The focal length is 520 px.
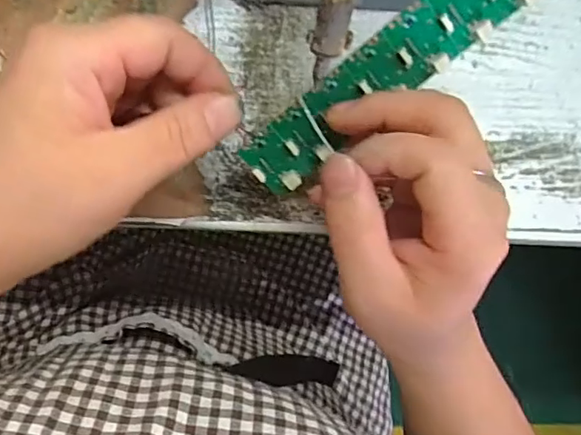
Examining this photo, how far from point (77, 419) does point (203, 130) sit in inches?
5.19

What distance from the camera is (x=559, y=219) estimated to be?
0.307 metres

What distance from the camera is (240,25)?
27.0 centimetres

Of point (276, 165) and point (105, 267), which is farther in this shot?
point (105, 267)

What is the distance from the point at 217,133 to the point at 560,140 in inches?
8.22

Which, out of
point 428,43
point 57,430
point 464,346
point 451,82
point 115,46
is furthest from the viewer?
point 451,82

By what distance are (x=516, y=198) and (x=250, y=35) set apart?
0.167m

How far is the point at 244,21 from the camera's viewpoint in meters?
0.270

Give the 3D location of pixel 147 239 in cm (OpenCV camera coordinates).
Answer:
(-12.7, 1.9, 45.2)

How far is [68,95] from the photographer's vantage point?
0.517 ft

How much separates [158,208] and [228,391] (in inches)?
3.76

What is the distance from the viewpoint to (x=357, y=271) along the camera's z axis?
21.4 cm

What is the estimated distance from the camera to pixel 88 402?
8.65 inches

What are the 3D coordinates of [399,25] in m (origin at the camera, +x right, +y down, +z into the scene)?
(0.043, -0.078, 0.220)

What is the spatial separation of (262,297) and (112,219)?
1.029ft

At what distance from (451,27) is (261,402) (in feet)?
0.604

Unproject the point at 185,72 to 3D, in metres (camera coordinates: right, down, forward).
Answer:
(-0.038, -0.053, 0.187)

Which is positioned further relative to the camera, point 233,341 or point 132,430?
point 233,341

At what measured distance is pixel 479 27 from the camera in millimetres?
220

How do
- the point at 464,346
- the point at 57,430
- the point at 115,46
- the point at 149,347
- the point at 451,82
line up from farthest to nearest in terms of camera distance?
the point at 149,347 > the point at 451,82 > the point at 464,346 > the point at 57,430 > the point at 115,46

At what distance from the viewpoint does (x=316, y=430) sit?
244mm

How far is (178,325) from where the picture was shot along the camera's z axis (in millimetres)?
365

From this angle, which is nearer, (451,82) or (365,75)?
(365,75)
